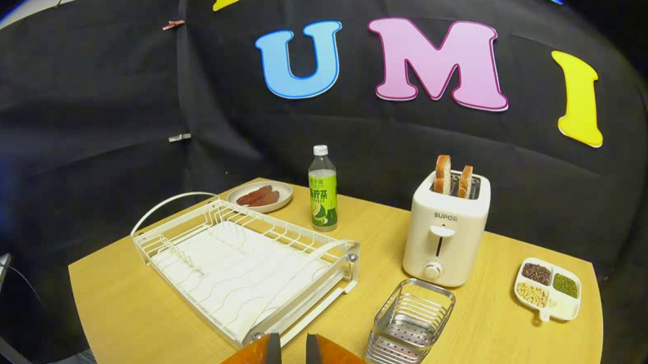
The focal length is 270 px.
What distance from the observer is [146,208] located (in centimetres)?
89.8

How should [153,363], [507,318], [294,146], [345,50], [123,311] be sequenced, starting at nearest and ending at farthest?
[153,363], [507,318], [123,311], [345,50], [294,146]

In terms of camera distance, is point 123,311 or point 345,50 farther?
point 345,50

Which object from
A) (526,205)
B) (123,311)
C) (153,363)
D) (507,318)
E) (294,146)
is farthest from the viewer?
(294,146)

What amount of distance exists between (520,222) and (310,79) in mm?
750

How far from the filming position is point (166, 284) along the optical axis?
409mm

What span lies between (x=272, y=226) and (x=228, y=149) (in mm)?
563

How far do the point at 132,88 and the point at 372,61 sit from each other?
0.845 m

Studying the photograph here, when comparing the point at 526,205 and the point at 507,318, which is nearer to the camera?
the point at 507,318

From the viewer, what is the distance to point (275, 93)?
0.830 m

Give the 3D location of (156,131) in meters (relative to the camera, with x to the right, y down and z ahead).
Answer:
(-0.642, -0.264, 0.900)

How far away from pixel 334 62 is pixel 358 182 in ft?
1.367

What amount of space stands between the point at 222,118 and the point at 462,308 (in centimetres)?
104.5

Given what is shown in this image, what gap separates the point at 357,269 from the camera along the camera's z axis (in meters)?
0.401

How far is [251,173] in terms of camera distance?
1.038m

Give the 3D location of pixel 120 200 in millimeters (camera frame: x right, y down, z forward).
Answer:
(-763, 42, 805)

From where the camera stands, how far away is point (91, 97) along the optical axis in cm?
64.3

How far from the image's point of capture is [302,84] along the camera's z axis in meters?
0.772

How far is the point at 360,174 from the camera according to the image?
0.797m

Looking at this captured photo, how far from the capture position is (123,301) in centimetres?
35.0

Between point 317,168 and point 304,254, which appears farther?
point 317,168

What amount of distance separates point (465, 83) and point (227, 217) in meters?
0.712

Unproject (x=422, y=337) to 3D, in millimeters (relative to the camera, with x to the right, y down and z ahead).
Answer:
(129, 208, 259)
